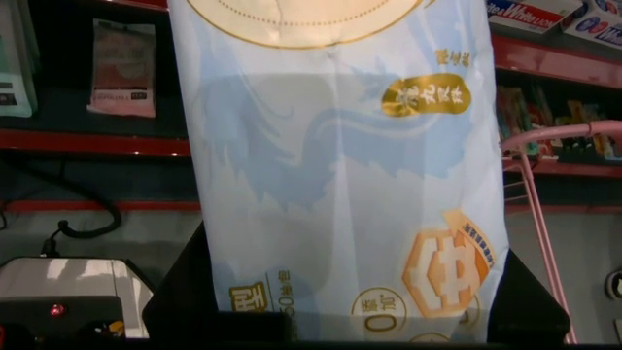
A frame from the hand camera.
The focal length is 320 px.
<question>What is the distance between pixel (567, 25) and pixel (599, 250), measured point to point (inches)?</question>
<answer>69.1in.</answer>
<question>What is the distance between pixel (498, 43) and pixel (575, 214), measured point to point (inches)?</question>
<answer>67.4in.</answer>
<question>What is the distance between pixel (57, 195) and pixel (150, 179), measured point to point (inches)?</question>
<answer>9.9in.</answer>
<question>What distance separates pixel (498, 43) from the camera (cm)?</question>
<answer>41.8cm.</answer>
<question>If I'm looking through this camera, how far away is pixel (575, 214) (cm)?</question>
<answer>163.5cm.</answer>
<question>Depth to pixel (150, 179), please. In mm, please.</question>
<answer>1006mm.</answer>
